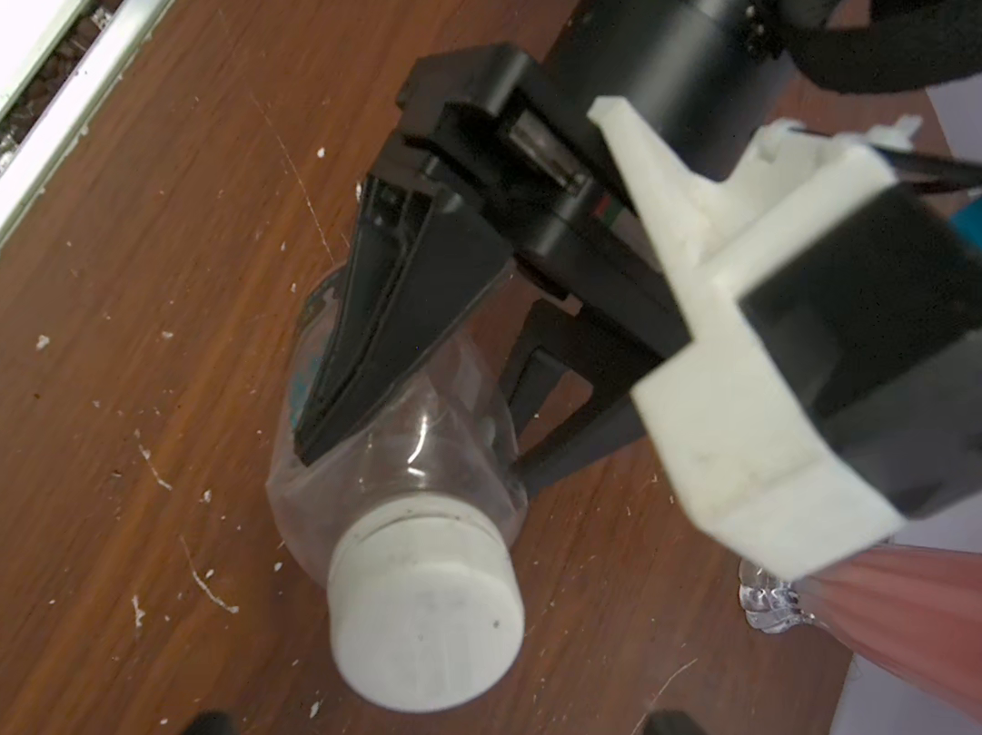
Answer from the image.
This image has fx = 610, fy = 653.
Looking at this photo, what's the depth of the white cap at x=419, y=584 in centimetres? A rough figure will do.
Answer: 12 cm
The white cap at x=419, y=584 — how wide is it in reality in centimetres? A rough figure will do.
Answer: 4 cm
